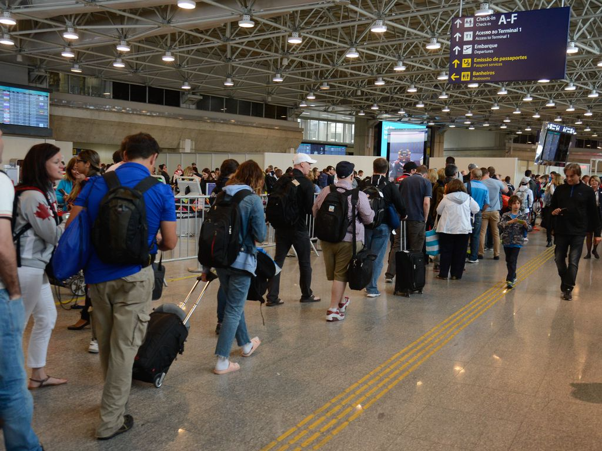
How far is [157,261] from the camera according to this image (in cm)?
1030

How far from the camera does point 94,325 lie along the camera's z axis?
11.5ft

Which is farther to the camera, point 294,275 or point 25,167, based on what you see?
point 294,275

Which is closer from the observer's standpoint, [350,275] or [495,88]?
[350,275]

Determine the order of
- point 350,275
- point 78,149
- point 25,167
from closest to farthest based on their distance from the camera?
point 25,167 → point 350,275 → point 78,149

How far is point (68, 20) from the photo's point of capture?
17031 millimetres

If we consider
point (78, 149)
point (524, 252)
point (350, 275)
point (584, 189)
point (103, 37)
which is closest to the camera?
point (350, 275)

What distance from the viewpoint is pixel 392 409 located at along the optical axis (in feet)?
12.8

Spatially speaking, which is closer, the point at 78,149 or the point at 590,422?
the point at 590,422

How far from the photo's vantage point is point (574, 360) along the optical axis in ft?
16.8

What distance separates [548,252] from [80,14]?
15893mm

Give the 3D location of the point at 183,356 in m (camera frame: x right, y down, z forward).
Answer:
(-1.05, 1.18, 4.93)

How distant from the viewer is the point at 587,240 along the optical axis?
11.7 meters

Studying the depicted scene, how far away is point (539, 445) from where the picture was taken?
343 cm

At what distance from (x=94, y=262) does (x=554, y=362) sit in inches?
163

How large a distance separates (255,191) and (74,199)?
2.12 meters

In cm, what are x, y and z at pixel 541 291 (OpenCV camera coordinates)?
(364, 100, 832)

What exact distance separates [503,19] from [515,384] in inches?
337

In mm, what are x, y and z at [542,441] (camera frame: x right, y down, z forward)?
(1530, 1370, 3473)

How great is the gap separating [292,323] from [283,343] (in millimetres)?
745

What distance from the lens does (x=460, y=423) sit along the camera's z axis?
146 inches

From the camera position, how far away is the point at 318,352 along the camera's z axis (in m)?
5.15

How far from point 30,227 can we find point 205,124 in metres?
27.3
